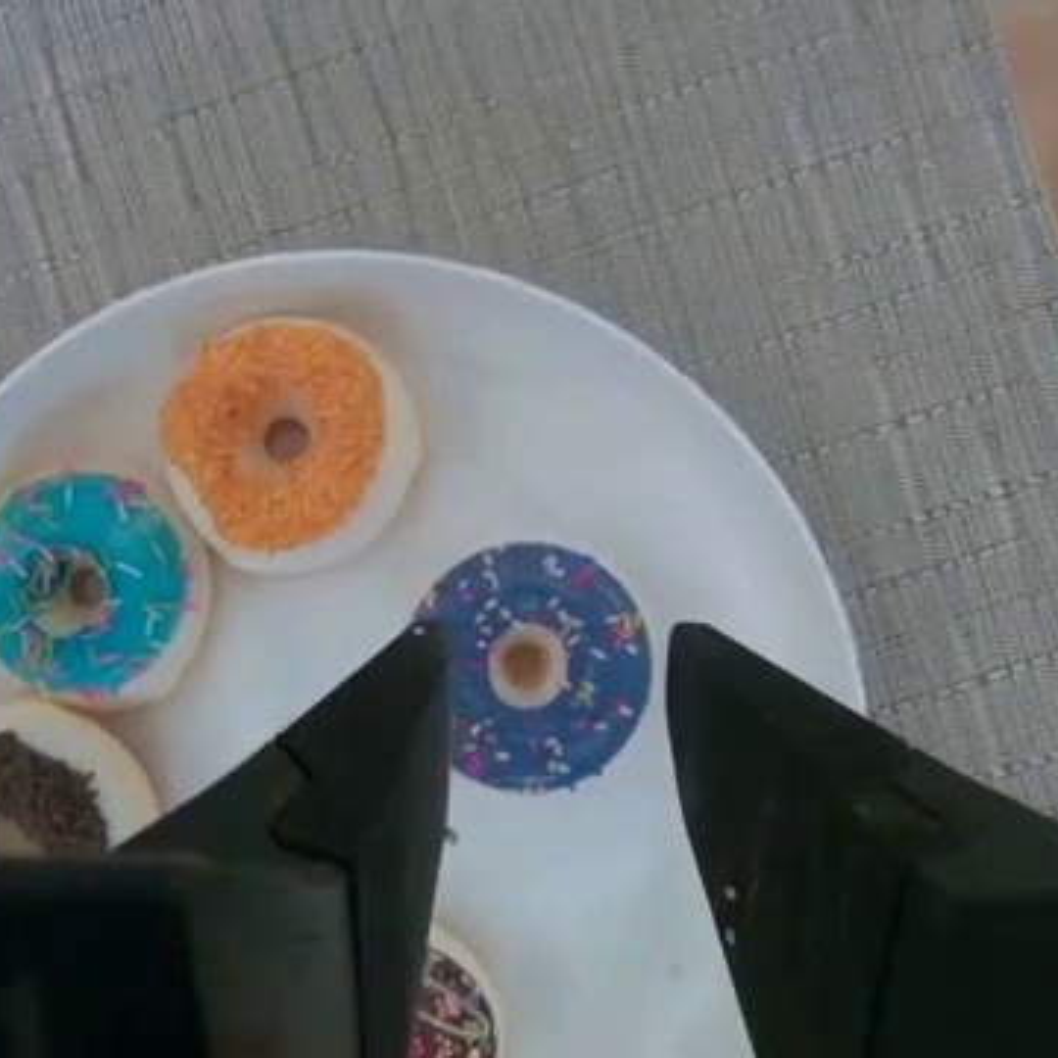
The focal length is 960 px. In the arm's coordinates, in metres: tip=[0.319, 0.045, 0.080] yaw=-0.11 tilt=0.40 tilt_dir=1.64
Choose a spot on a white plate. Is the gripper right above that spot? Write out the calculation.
White plate: at (712, 501)
Where the gripper would land: (560, 643)
Offset right in the image ≈ 0.027 m
Offset up in the image ≈ 0.026 m
Image right, in the arm's axes = (cos(yaw), sin(yaw)) = (cos(-0.11), sin(-0.11)) = (0.994, -0.110)
Image up, in the arm's axes = (-sin(yaw), cos(yaw)) = (0.110, 0.994)
Move = offset right * image right + offset up * image up = 0.027 * (0.994, -0.110) + 0.026 * (0.110, 0.994) = (0.030, 0.023) m
Target = tip + move = (0.319, 0.045) + (0.030, 0.023) = (0.349, 0.068) m
Distance to move = sqrt(0.030^2 + 0.023^2) = 0.038 m
Lined up (within 0.02 m)? 0.038 >= 0.02, so no
